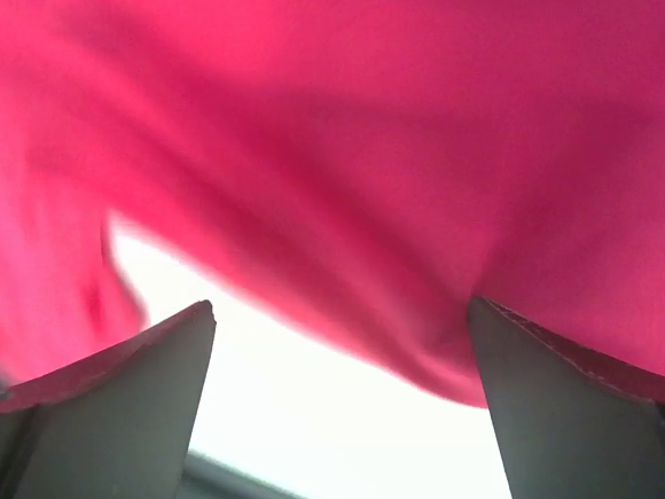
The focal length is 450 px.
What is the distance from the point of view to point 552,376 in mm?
90

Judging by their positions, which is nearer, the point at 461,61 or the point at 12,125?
the point at 461,61

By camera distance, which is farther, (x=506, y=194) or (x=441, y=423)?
(x=441, y=423)

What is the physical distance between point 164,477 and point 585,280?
0.403ft

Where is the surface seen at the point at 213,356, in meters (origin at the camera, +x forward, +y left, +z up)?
(0.210, 0.055, -0.050)

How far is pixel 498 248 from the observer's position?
13.0 centimetres

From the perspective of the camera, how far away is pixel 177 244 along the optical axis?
177 mm

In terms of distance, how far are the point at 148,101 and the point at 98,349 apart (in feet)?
0.475

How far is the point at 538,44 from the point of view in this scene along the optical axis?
104 mm

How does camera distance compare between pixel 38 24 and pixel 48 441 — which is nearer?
pixel 48 441

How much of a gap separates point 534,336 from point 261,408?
0.148 meters

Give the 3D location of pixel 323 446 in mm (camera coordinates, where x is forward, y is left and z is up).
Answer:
(208, 4, -93)

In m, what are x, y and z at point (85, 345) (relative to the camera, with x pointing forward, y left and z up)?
(0.238, 0.131, -0.051)

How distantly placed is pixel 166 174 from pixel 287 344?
82 mm

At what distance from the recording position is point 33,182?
0.186 m

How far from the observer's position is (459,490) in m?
0.186

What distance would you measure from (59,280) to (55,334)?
0.156ft

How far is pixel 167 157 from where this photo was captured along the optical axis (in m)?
0.158

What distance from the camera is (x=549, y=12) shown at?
0.100 metres

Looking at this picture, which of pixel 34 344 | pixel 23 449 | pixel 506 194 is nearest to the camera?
pixel 23 449

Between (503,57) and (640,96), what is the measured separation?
1.30 inches

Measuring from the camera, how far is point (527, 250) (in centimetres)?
12.7

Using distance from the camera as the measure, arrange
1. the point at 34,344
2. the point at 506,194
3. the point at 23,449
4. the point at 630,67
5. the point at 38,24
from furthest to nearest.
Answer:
1. the point at 34,344
2. the point at 38,24
3. the point at 506,194
4. the point at 630,67
5. the point at 23,449
